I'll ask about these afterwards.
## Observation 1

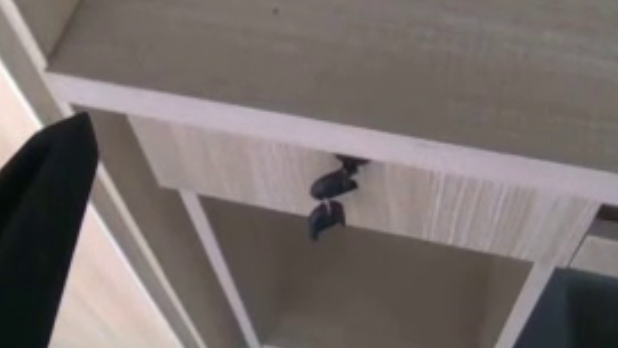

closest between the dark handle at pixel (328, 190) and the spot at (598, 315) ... the dark handle at pixel (328, 190)
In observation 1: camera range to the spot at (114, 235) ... 0.58 m
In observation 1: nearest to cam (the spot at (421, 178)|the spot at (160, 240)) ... the spot at (421, 178)
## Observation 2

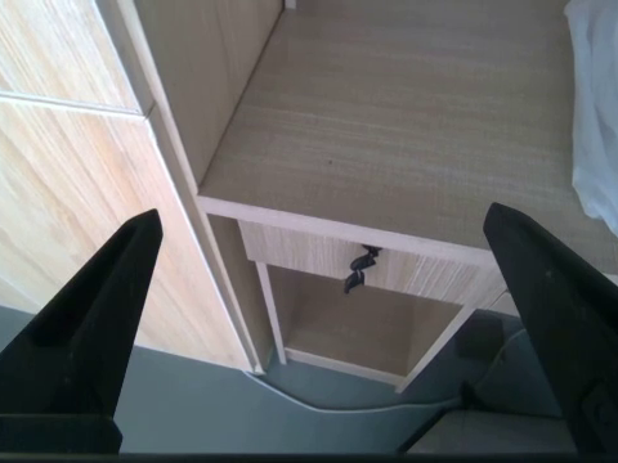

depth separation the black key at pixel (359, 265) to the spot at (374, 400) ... 0.56 m
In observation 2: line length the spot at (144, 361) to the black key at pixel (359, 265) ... 0.82 m
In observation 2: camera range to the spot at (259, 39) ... 0.51 m
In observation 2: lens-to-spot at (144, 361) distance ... 1.04 m
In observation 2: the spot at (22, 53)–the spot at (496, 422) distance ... 1.06 m
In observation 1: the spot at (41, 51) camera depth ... 0.42 m
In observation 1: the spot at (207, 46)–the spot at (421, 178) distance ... 0.15 m
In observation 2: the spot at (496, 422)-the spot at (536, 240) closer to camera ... the spot at (536, 240)
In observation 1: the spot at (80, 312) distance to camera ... 0.79 m
